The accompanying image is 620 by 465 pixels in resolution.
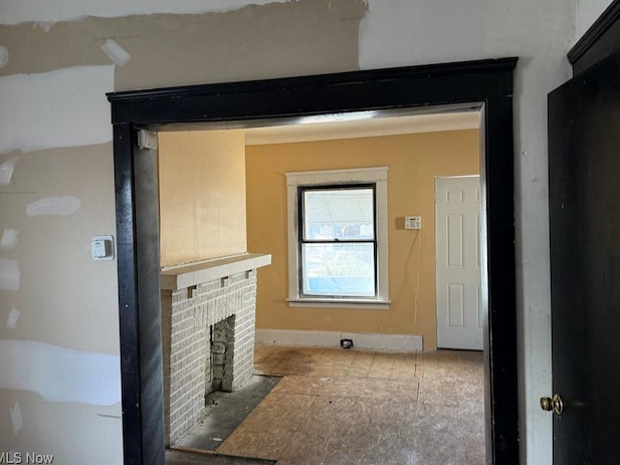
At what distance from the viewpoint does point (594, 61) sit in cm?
119

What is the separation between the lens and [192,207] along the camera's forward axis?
300 cm

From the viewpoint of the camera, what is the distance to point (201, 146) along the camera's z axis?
10.4 feet

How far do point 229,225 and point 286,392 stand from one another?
1.52 m

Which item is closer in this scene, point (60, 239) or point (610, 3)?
point (610, 3)

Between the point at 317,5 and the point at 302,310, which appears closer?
the point at 317,5

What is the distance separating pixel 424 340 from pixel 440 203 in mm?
1530

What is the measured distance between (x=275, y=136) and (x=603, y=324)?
416cm

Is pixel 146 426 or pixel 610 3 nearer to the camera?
pixel 610 3

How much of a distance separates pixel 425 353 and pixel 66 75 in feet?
13.6

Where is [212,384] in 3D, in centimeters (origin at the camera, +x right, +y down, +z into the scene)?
(-85, 132, 367)

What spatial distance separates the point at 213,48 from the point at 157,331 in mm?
1205

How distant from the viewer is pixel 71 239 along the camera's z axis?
1.79m

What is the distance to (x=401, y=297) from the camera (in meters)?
4.68

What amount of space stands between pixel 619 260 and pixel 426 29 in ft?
3.21

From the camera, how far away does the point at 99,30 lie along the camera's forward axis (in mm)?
1748

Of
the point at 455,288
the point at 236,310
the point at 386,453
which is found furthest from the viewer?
the point at 455,288

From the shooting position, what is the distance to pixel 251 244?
5.07 m

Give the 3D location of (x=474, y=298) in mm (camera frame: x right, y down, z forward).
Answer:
(1798, 723, 4578)

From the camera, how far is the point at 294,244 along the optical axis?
4.92 m

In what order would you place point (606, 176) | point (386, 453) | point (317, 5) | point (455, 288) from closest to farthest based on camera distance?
1. point (606, 176)
2. point (317, 5)
3. point (386, 453)
4. point (455, 288)

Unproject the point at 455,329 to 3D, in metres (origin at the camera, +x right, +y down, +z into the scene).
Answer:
(1.61, 1.07, 4.63)

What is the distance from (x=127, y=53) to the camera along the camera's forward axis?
1719 mm
